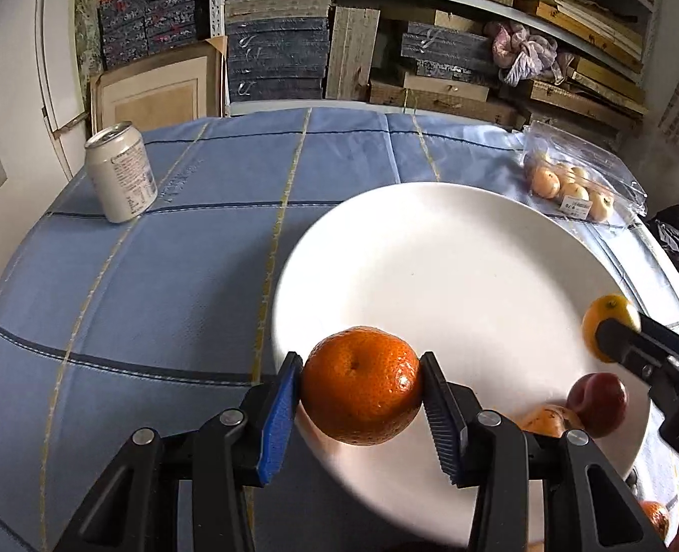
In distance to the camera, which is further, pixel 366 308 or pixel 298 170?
pixel 298 170

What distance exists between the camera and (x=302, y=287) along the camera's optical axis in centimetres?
16.9

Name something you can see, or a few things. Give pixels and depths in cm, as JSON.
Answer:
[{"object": "tangerine", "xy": [360, 393], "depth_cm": 9.7}]

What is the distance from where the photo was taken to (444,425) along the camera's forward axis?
3.18 inches

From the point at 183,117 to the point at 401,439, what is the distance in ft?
4.008

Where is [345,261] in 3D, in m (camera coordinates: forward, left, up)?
(0.199, -0.004, 0.009)

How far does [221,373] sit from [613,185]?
1.538ft

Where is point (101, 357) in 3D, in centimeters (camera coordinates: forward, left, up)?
(16.2, 16.7, -5.5)

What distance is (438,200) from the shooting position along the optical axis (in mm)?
239

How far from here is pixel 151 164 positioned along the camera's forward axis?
1.080ft

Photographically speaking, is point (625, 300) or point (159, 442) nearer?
point (159, 442)

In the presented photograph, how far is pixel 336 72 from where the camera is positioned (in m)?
0.996

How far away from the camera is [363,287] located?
0.654ft

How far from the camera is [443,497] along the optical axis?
0.110m

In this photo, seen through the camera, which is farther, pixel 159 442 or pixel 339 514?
pixel 339 514

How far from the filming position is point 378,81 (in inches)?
41.15

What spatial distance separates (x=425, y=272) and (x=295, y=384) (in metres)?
0.137

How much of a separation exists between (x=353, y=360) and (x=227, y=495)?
0.064 meters
